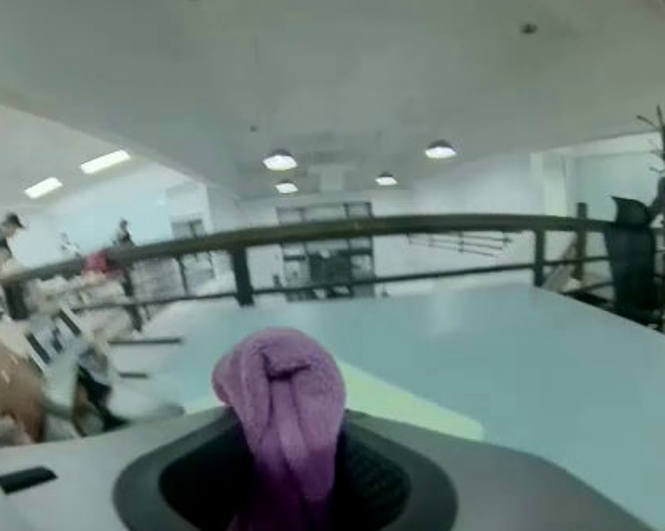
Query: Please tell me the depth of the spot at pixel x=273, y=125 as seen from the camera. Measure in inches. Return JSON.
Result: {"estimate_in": 186.9}
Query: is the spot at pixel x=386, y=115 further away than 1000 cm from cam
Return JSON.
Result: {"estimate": false}
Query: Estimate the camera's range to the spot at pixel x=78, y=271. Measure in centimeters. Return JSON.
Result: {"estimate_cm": 69.7}
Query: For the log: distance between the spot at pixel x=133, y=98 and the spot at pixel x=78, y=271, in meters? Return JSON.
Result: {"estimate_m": 2.476}
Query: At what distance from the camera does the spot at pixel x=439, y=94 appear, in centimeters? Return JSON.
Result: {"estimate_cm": 413.6}
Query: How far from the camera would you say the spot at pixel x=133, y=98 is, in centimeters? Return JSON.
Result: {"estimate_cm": 182.7}
